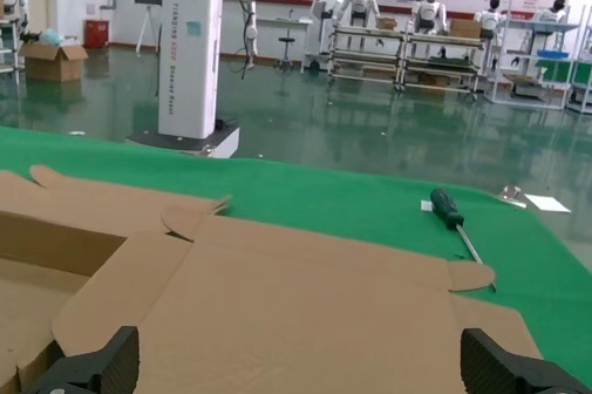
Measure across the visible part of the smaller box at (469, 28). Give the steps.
Physical size ≈ 38.3 cm
Opposite edges: (450, 27), (481, 30)
Apparent size = √((481 − 450)² + (30 − 27)²) = 31 px
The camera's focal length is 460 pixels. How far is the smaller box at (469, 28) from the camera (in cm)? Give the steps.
Distance from the camera = focal length × physical size / apparent size = 460 × 38.3 / 31 = 568.3 cm
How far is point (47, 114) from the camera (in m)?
3.687
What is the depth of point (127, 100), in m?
4.329
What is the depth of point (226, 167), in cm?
79.4
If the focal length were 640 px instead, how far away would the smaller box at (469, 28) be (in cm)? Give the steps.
Distance from the camera = focal length × physical size / apparent size = 640 × 38.3 / 31 = 790.7 cm
